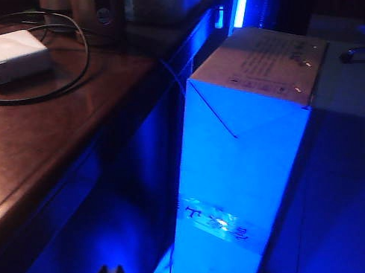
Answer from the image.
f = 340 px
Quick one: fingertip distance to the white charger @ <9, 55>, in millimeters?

356 millimeters.

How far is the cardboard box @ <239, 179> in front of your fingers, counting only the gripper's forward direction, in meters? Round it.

About 0.23 meters.

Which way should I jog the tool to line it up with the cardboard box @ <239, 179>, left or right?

Right, that's it.

